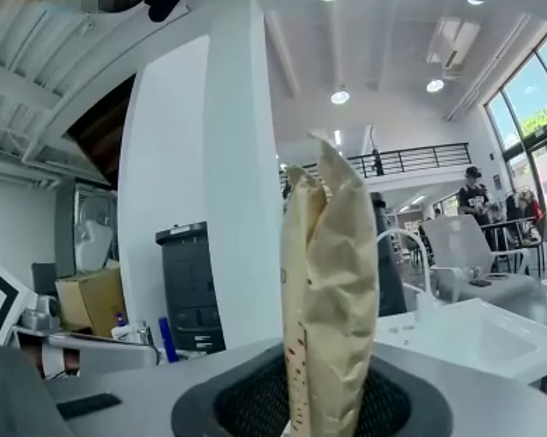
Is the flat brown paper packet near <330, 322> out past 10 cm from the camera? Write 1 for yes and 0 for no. 0
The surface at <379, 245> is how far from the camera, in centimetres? About 89.4 cm
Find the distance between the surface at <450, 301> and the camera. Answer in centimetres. About 89.8 cm
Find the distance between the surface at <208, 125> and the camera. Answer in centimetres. About 78.0 cm
